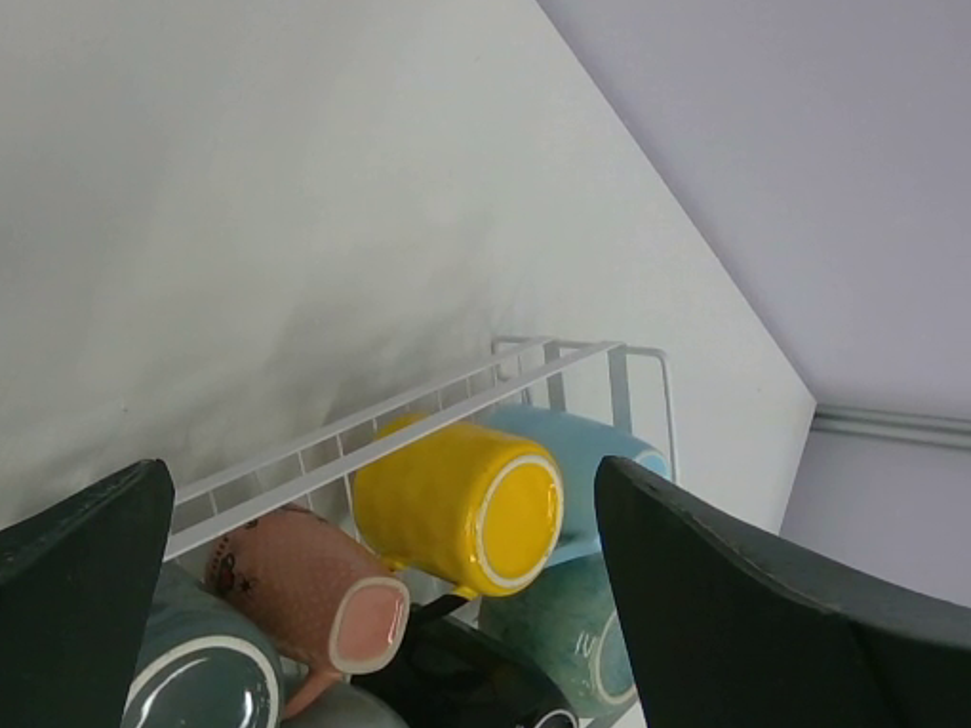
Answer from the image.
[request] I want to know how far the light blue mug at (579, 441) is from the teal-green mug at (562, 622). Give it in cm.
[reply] Around 11.1 centimetres.
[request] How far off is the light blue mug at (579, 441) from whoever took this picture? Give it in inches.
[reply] Close to 16.8 inches.
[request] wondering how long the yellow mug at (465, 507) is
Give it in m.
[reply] Approximately 0.112 metres.
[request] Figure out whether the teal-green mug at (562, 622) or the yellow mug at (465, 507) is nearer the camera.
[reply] The nearer one is the yellow mug.
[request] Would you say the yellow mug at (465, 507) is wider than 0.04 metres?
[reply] yes
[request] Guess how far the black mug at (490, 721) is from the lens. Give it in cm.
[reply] About 36.6 centimetres.
